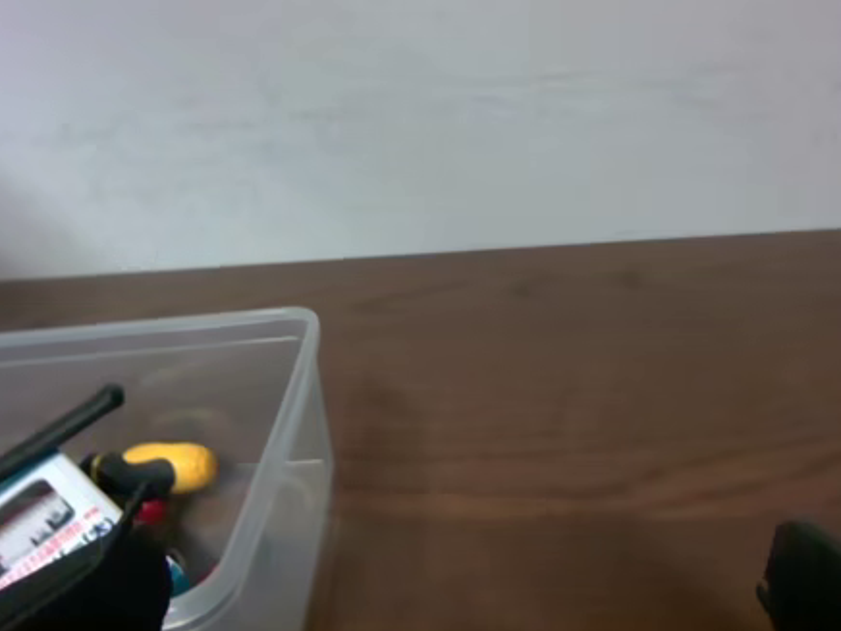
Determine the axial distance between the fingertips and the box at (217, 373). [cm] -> 23.4 centimeters
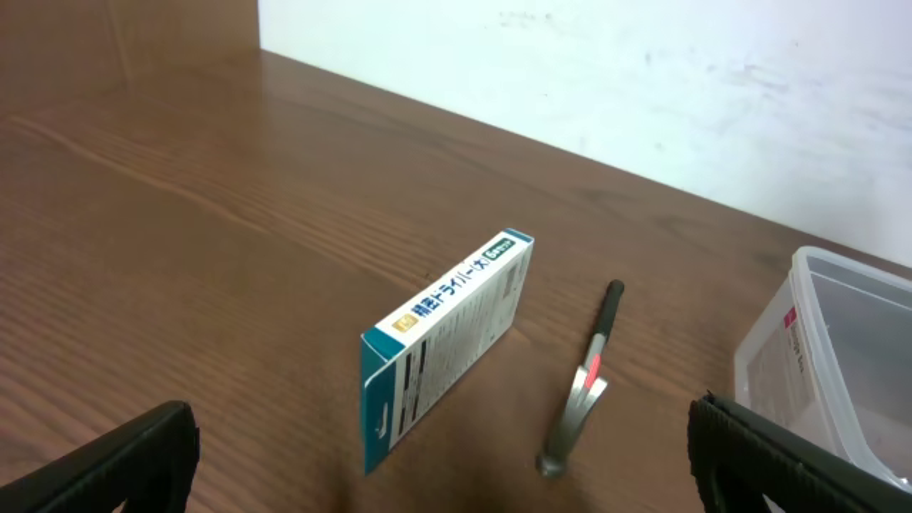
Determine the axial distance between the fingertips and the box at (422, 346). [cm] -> 10.9 centimeters
